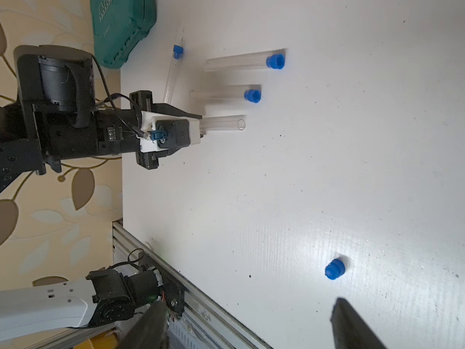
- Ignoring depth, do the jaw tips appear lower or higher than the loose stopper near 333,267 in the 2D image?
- lower
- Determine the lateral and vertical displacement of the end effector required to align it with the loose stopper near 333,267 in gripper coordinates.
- right by 0.093 meters; down by 0.117 meters
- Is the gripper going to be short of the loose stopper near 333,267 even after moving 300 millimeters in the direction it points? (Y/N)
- N
